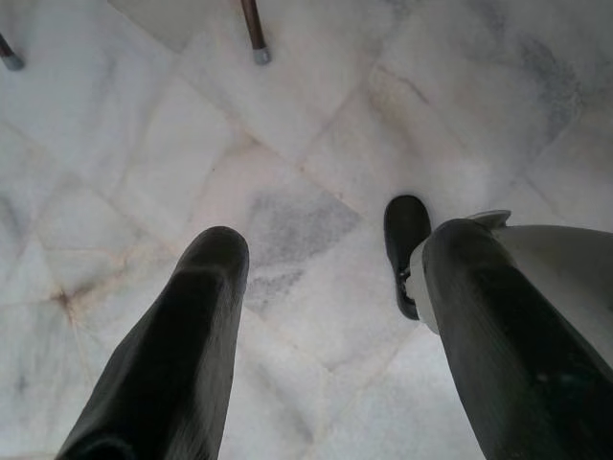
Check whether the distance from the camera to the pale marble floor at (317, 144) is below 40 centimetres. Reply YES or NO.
NO
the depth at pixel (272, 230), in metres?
0.635 metres
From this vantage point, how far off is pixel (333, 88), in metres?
0.604 metres
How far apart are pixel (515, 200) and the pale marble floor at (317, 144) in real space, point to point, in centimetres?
31.2 centimetres
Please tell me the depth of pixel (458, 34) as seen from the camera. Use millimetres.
579 millimetres
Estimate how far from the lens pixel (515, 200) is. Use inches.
23.0 inches
